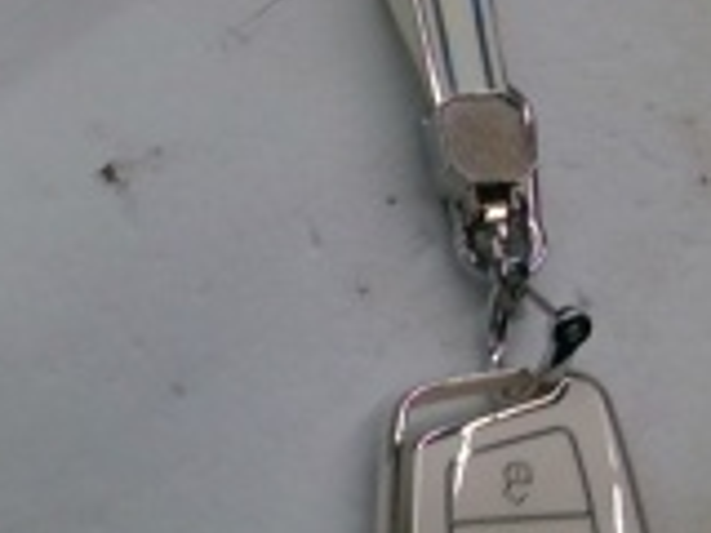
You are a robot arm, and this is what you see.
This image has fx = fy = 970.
How much distance separates the camera from the spot at column 659, row 188? In cm, please. Reply in plain English.
Answer:
In this image, the depth of the spot at column 659, row 188 is roughly 19.7 cm.
Range to the spot at column 464, row 51? In cm, please. Reply in plain English.
Answer:
The spot at column 464, row 51 appears at a camera distance of 19.0 cm.
Give me the direct distance from the spot at column 517, row 255 to the spot at column 659, row 188. In cm, please. Reply in plain English.
Answer:
A string stretched from the spot at column 517, row 255 to the spot at column 659, row 188 would measure 3.9 cm.
Of the spot at column 344, row 490 and the spot at column 166, row 95, which is a longer way from the camera? Reply in plain English.
Answer:
When the spot at column 344, row 490 and the spot at column 166, row 95 are compared by camera distance, the farther is the spot at column 166, row 95.
how far away is the spot at column 517, row 255 from the camera in this shot
In cm, please. Reply in plain English.
Answer:
The distance between the lens and the spot at column 517, row 255 is 17.5 cm.
Please verify whether the lens is less than 10 cm from the spot at column 86, row 104. Answer yes or no.
Answer:
no
Compute the depth of the spot at column 157, row 135 in camera coordinates. In cm, please. Reply in plain English.
Answer:
The photo places the spot at column 157, row 135 at a depth of 18.3 cm.
